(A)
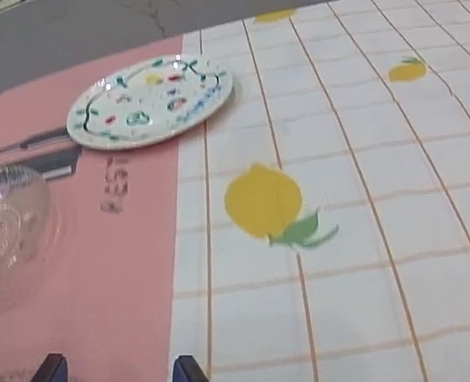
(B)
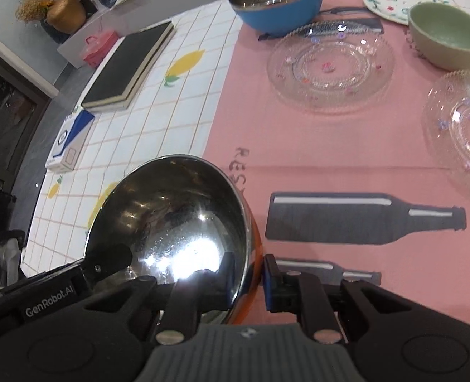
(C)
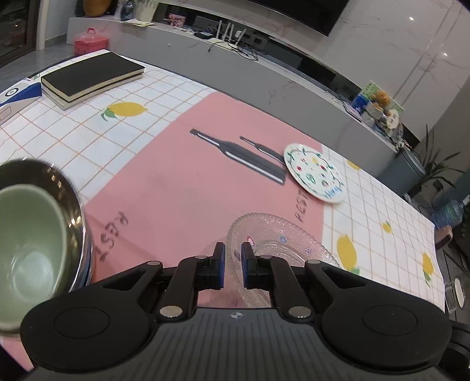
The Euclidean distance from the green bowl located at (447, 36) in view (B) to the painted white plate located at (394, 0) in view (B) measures 12.5 cm.
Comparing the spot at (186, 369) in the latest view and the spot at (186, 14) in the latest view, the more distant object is the spot at (186, 14) in the latest view.
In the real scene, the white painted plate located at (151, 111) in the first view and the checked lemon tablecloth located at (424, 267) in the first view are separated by 25.3 cm, point to point.
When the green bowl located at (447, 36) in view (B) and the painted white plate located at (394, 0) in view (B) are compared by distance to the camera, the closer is the green bowl.
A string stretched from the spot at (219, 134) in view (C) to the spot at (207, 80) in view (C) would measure 121.6 cm.
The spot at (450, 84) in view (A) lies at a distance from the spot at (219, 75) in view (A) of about 19.4 cm.
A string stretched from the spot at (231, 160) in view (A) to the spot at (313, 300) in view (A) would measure 13.0 cm.
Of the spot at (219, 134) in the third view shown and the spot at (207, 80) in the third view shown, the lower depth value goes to the spot at (219, 134) in the third view shown.
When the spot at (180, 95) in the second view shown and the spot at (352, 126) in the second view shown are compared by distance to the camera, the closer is the spot at (352, 126) in the second view shown.
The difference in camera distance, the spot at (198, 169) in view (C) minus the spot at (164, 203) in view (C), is 5.3 cm.
